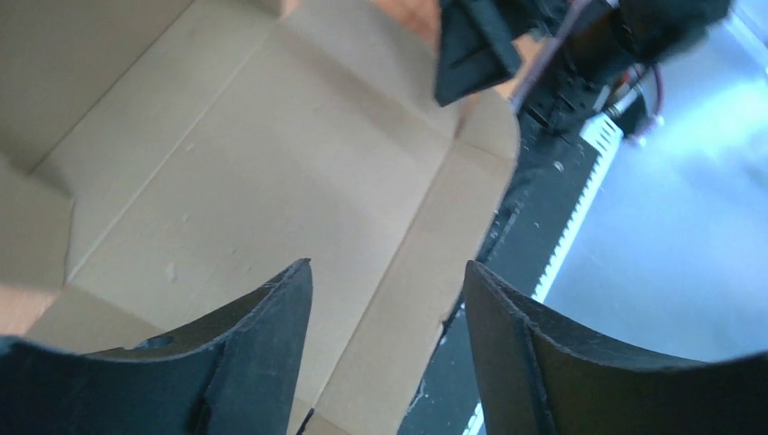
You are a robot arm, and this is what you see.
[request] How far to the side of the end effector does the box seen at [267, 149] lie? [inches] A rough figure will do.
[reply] 4in left
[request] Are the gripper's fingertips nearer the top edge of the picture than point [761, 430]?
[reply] yes
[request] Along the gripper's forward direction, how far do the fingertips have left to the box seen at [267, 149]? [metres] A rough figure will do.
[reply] around 0.15m
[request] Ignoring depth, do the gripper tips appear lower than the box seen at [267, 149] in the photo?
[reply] yes
